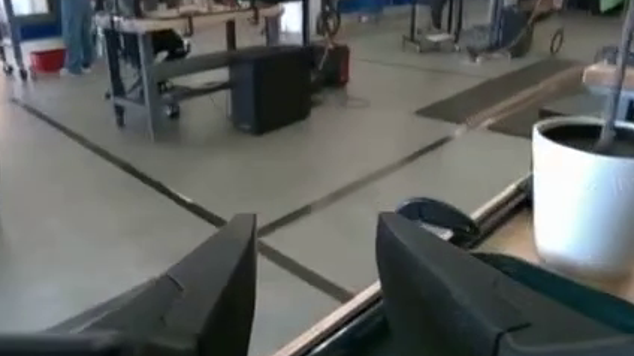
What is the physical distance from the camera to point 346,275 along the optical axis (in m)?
2.05

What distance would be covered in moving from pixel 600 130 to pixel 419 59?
17.178ft

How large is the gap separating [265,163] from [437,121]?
1517mm

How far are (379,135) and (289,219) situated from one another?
1.36 m

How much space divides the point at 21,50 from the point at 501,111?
16.949 feet

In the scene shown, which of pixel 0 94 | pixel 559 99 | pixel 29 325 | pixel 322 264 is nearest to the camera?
pixel 29 325

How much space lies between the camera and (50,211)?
2528mm

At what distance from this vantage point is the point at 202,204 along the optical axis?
2.64 metres

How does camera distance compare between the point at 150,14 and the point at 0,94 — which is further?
the point at 0,94

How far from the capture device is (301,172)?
118.42 inches

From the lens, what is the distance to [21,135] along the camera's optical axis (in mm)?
3686

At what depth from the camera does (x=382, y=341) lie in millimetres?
436

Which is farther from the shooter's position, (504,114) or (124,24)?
(504,114)

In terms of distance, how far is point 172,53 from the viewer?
3.58m

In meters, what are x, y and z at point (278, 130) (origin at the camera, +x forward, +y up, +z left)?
(3.734, 0.367, 0.302)

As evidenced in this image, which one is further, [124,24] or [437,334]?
[124,24]

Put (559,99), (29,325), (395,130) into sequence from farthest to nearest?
(559,99)
(395,130)
(29,325)

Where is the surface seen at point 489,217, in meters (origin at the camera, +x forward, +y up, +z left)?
(0.613, -0.048, -0.209)

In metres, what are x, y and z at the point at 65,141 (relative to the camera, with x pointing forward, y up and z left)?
(3.578, 0.281, 1.948)

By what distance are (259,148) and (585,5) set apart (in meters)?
4.91

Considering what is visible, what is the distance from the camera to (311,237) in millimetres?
2333

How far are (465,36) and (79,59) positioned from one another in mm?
4438

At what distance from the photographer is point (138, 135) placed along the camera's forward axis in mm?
3687
